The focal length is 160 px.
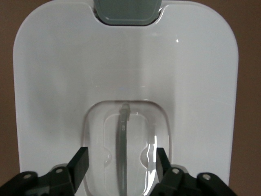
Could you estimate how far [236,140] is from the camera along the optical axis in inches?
6.87

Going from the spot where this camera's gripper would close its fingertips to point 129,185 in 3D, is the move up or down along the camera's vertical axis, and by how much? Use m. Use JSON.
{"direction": "down", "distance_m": 0.034}

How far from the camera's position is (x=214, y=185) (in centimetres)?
9.5

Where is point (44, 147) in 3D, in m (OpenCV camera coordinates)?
(-0.095, 0.051, 0.170)

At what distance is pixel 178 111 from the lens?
16.3 centimetres

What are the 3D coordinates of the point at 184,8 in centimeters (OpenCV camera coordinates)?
(5.0, -8.6, 14.8)

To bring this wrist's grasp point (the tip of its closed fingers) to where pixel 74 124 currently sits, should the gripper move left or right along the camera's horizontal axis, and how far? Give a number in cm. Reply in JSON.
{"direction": "left", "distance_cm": 5.1}

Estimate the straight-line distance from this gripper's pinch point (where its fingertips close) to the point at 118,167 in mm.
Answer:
17

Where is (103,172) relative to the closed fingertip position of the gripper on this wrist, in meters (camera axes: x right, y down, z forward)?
(-0.022, 0.019, 0.011)

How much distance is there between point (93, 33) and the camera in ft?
0.496

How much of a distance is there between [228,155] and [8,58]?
25.3 centimetres

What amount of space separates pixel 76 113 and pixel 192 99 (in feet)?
0.401

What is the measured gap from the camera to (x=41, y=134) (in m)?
0.169

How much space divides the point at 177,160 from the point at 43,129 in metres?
0.148

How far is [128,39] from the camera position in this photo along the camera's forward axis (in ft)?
0.497

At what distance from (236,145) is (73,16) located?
0.218m

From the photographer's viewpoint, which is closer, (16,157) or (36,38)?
(36,38)

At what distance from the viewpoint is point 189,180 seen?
10.8 centimetres

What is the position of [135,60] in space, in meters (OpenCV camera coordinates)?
(0.004, -0.039, 0.155)

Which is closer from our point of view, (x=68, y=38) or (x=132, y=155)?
(x=68, y=38)

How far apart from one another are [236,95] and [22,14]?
0.768ft

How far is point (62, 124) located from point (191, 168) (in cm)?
14.8

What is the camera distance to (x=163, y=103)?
0.163m

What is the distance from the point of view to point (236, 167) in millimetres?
178
